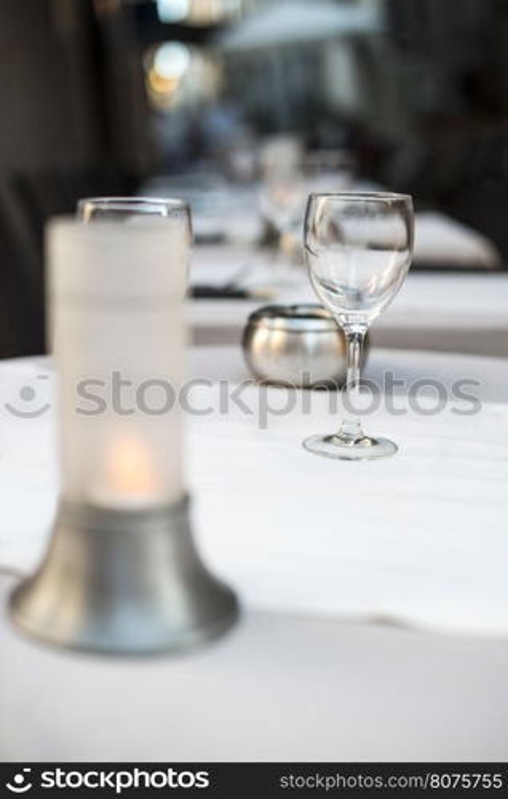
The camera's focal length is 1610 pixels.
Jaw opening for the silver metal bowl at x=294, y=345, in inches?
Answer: 3
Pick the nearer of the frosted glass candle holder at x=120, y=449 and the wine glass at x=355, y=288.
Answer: frosted glass candle holder
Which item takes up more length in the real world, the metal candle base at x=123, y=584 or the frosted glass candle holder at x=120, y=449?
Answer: frosted glass candle holder
